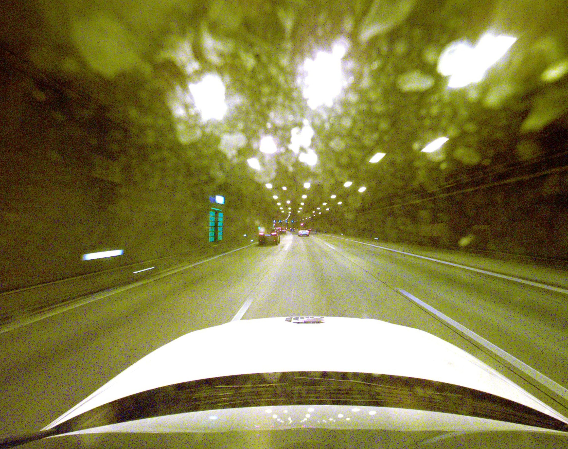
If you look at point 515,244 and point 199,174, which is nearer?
point 515,244

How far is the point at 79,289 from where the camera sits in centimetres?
612

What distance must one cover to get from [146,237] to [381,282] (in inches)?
360

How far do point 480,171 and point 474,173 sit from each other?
0.97m

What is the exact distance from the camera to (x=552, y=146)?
8656 millimetres

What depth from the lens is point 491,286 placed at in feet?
18.2

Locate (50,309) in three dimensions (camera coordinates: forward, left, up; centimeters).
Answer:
(505, 455, -164)

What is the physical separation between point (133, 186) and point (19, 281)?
14.8 feet

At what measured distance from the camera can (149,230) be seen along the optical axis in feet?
33.9

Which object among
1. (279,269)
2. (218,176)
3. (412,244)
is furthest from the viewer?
(412,244)

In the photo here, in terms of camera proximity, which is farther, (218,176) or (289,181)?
(289,181)

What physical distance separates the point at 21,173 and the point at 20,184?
0.27 meters

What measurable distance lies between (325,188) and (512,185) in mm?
12913

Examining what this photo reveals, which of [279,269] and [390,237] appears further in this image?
[390,237]

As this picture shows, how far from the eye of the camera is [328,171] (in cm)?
1503

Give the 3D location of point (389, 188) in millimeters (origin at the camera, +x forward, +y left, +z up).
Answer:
(19867, -9087, 3061)

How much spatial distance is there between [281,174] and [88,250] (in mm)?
11348

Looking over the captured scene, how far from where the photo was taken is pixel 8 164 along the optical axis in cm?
556

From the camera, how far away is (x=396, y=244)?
19.7 meters

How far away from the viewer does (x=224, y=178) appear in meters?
17.7

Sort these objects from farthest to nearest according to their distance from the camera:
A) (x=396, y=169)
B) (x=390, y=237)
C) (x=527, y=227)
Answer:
(x=390, y=237)
(x=396, y=169)
(x=527, y=227)

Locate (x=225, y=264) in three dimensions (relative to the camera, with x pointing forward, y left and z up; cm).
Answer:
(1050, 248, -169)

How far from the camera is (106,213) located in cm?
818
